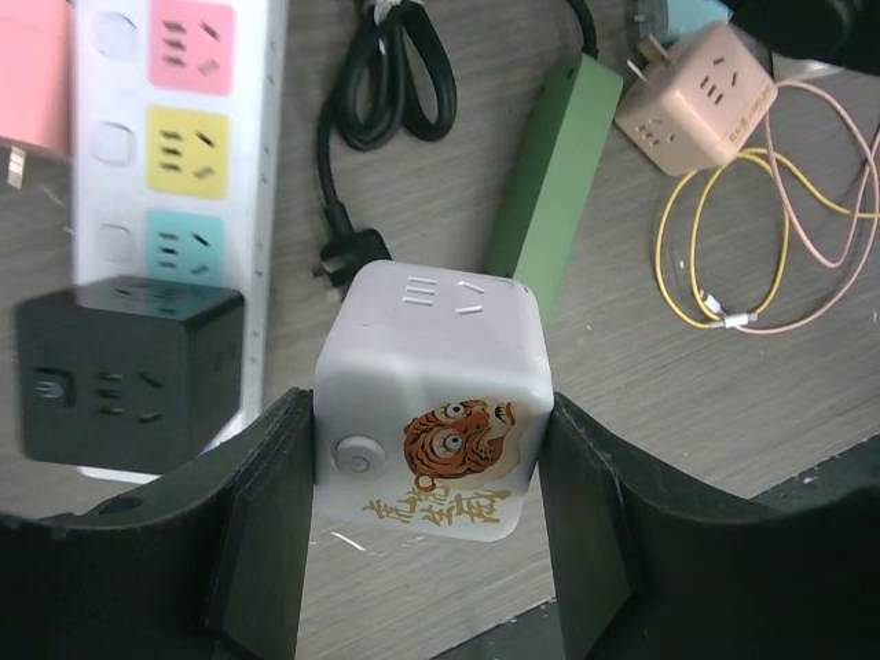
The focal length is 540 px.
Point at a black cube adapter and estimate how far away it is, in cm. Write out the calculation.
Pixel: (132, 365)
Endpoints: (18, 369), (239, 381)
Size in the image = sqrt((239 - 18)^2 + (381 - 369)^2) = 221 px
Real size ≈ 7.5 cm
Depth = focal length * real size / size in the image = 540 * 7.5 / 221 = 18.3 cm
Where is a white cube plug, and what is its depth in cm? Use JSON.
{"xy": [433, 399], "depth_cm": 12.1}
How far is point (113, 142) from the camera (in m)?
0.21
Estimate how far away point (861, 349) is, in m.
0.41
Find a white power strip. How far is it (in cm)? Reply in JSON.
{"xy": [110, 206], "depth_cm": 21.8}
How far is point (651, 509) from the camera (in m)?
0.07
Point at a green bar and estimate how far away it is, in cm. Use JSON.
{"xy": [557, 165], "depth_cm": 27.9}
